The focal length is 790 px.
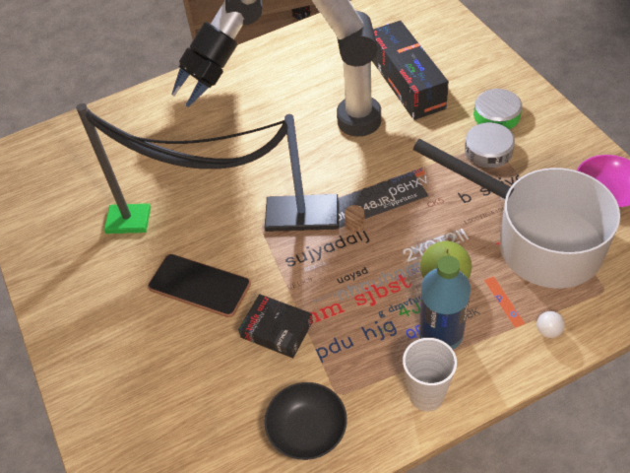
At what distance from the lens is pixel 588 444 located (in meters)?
2.042

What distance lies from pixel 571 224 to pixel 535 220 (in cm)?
5.7

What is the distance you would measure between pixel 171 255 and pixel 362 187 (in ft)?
1.167

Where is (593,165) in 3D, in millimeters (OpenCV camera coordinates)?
(480, -123, 1371)

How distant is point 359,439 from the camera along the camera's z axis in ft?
3.657

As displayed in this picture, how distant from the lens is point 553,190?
1305 mm

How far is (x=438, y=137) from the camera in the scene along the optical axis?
145.8 cm

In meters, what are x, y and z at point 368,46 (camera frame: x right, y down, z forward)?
(0.089, -0.316, 1.314)

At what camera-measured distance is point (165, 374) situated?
119.9cm

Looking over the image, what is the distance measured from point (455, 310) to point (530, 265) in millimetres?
192

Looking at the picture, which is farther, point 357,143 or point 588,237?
point 357,143

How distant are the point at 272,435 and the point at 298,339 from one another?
0.156m

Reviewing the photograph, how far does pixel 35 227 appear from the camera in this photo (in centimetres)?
139.8

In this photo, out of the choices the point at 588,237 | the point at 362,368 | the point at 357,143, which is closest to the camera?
the point at 362,368

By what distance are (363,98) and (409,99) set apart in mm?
103

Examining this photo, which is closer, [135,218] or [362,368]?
[362,368]

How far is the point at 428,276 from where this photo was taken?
43.60 inches

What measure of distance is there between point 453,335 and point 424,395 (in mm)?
117

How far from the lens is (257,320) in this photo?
3.978 ft

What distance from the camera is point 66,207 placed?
1.421 metres

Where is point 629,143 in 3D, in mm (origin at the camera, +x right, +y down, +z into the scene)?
(1050, -311, 2655)

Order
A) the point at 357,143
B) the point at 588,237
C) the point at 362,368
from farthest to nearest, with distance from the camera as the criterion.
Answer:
the point at 357,143
the point at 588,237
the point at 362,368
